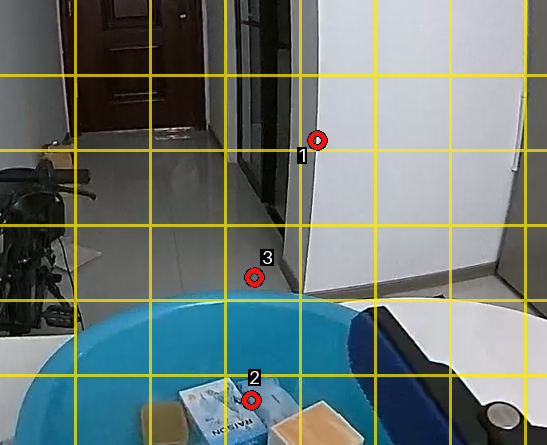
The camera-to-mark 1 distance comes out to 1.68 m.
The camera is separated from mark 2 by 0.47 m.
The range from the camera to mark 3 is 2.13 m.
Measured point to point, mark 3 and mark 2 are 1.67 m apart.
